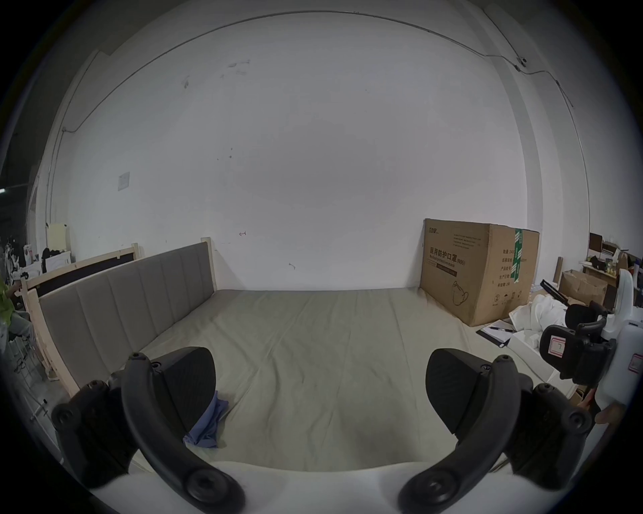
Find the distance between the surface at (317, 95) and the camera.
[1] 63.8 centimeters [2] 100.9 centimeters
2
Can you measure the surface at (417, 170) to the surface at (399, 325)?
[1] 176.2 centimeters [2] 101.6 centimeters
2
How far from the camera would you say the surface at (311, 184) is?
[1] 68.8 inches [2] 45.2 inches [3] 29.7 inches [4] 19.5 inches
2
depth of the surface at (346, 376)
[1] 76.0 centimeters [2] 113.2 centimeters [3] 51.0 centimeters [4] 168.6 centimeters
3
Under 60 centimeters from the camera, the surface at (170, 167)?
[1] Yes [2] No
2
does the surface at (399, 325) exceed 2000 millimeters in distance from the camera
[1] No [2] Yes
1
